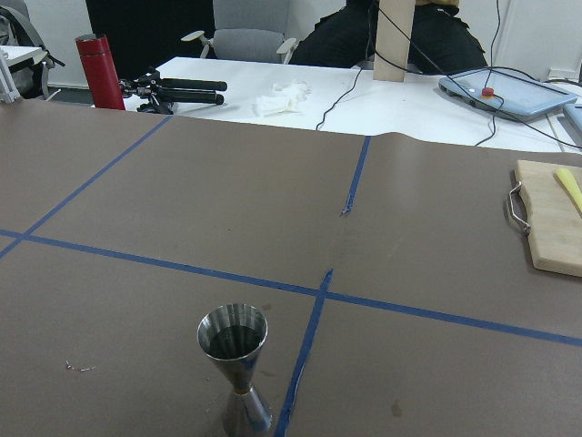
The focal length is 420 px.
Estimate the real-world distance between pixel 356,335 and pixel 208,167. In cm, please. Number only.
39.2
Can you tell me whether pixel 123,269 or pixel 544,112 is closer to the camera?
pixel 123,269
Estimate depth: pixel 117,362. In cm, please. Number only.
40.1
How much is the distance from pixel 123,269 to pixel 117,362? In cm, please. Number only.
13.1
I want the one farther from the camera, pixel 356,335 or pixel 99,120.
pixel 99,120
